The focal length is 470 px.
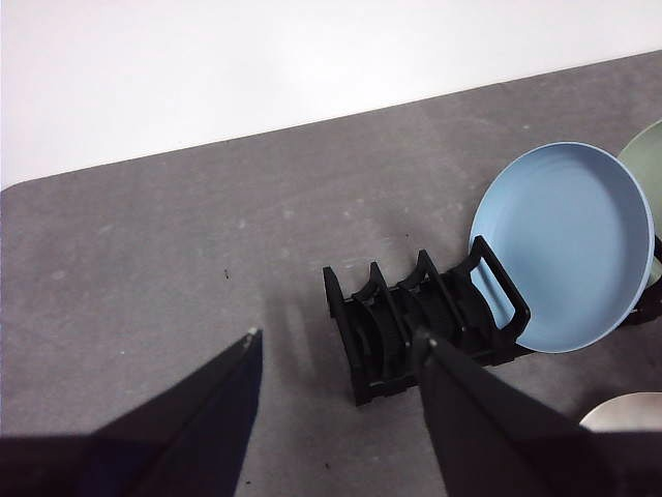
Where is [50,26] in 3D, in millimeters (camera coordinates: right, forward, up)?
(-370, 601, 285)

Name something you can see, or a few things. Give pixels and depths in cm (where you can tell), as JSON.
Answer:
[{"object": "rack", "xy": [414, 331]}, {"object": "light blue plate", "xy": [564, 243], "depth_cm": 47.2}]

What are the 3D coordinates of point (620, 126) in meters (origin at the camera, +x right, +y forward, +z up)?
(0.437, 0.735, 0.191)

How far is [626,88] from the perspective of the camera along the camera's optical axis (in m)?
0.80

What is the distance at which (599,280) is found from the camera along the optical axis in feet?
1.42

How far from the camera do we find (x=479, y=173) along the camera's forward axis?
692 millimetres

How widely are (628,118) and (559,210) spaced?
1.291ft

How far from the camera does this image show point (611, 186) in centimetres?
42.9

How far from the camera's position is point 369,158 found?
733 millimetres

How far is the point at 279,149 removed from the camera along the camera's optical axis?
0.76 meters

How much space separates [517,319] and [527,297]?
0.05 metres

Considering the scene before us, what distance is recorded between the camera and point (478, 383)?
0.10 metres

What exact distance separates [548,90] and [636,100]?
137 mm

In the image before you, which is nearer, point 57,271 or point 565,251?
point 565,251

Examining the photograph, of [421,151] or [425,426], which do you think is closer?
[425,426]

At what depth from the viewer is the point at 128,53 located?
0.65m

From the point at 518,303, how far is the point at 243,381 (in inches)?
15.66

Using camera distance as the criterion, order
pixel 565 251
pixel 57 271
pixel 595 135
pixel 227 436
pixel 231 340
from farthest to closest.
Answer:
1. pixel 595 135
2. pixel 57 271
3. pixel 231 340
4. pixel 565 251
5. pixel 227 436
